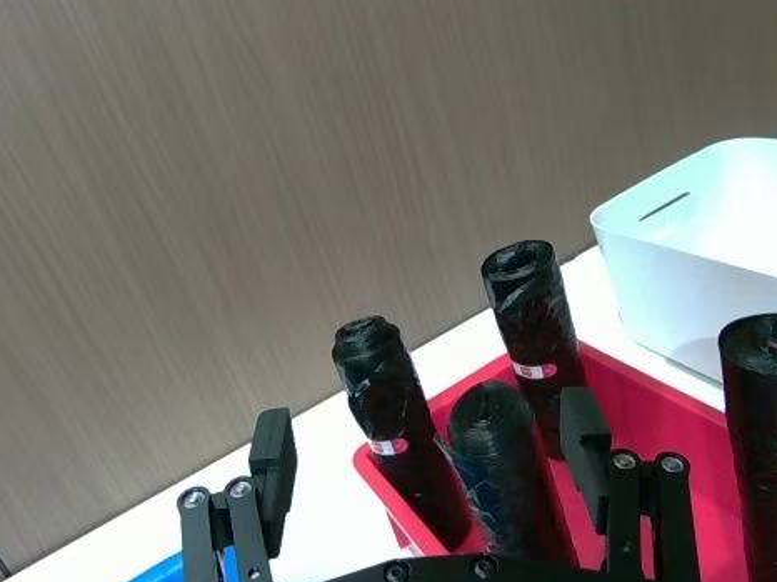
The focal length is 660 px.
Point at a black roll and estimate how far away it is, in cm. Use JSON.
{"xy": [387, 404], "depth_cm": 36.4}
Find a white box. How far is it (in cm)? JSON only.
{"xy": [754, 225], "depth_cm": 60.3}
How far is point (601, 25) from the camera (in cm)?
68.0
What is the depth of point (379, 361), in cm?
36.3
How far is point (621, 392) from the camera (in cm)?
42.5
